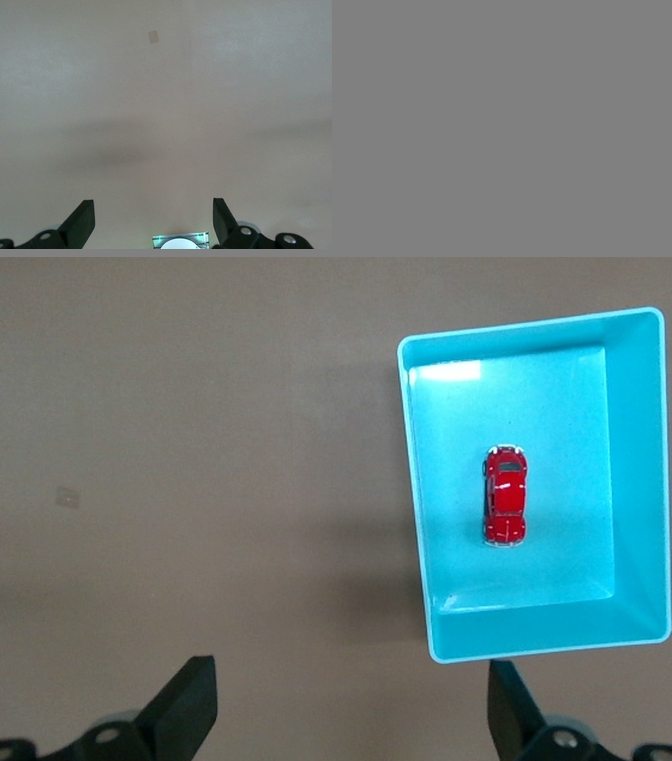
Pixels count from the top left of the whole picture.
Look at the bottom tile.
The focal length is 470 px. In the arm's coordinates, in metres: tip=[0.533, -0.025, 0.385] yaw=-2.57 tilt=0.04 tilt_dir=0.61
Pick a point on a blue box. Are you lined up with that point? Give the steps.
Blue box: pixel (637, 465)
Spot straight below the gripper: (389, 513)
Gap right in the image ≈ 0.260 m
Gap up in the image ≈ 0.057 m
Image right, in the arm's axes = (cos(yaw), sin(yaw)) = (cos(-2.57), sin(-2.57)) = (-0.841, -0.541)
Image up, in the arm's axes = (-sin(yaw), cos(yaw)) = (0.541, -0.841)
Move = gap right × image right + gap up × image up = 0.260 × (-0.841, -0.541) + 0.057 × (0.541, -0.841) = (-0.188, -0.189) m
Goal = tip + move = (0.533, -0.025) + (-0.188, -0.189) = (0.345, -0.214) m
Distance to move = √((-0.188)² + (-0.189)²) = 0.267 m
Lined up (within 0.02 m)? 0.267 ≥ 0.02, so no
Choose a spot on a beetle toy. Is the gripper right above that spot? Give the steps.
Beetle toy: pixel (504, 496)
Spot straight below the gripper: (389, 513)
Gap right in the image ≈ 0.128 m
Gap up in the image ≈ 0.023 m
Image right, in the arm's axes = (cos(yaw), sin(yaw)) = (cos(-2.57), sin(-2.57)) = (-0.841, -0.541)
Image up, in the arm's axes = (-sin(yaw), cos(yaw)) = (0.541, -0.841)
Move = gap right × image right + gap up × image up = 0.128 × (-0.841, -0.541) + 0.023 × (0.541, -0.841) = (-0.095, -0.089) m
Goal = tip + move = (0.533, -0.025) + (-0.095, -0.089) = (0.438, -0.114) m
Distance to move = √((-0.095)² + (-0.089)²) = 0.130 m
Lined up (within 0.02 m)? 0.130 ≥ 0.02, so no
